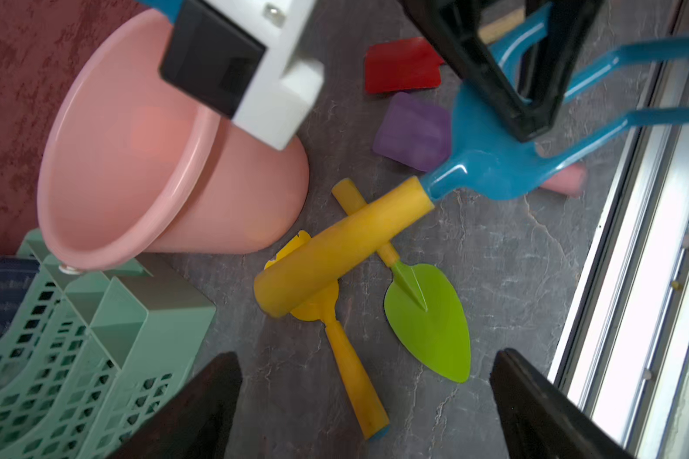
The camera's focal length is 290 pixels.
1. Turn this photo upside down. Is the gripper then to the left or right of the green trowel?
right
2. After exchanging the positions of the green trowel and the yellow handle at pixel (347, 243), would the camera see the yellow handle as the nearer of the two?
no
3. Which would a tape measure from the camera show a bigger reading for, the green trowel or the yellow handle?
the green trowel
4. Would at least one of these be false in the camera view: 'the green trowel is right of the gripper', 'the gripper is left of the green trowel'?
no
